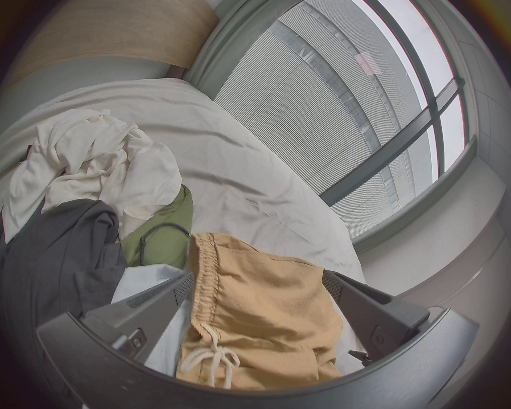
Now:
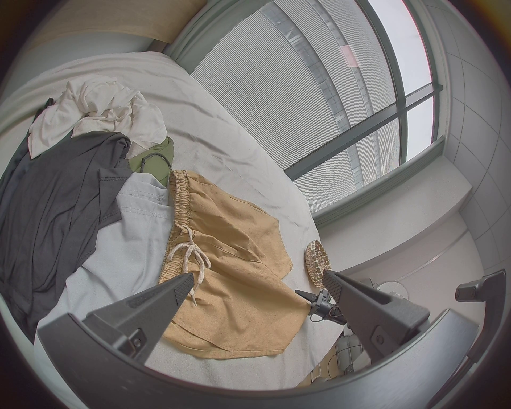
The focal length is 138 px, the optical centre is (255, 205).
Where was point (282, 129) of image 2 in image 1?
[316, 151]
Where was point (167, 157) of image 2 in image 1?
[182, 223]
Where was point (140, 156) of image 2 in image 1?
[138, 232]
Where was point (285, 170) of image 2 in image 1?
[321, 195]
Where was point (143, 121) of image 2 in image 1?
[142, 173]
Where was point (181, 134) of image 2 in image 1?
[203, 177]
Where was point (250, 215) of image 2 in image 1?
[297, 278]
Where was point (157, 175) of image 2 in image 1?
[167, 257]
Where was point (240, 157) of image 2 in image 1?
[277, 193]
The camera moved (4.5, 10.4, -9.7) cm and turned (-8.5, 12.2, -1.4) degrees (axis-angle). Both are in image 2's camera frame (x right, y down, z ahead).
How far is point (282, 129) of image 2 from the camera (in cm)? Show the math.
Match in image 1: (316, 151)
Lens distortion: too large to triangulate
Depth ≈ 120.3 cm
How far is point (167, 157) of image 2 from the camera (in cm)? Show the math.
Match in image 1: (182, 223)
Lens distortion: too large to triangulate
Depth ≈ 27.1 cm
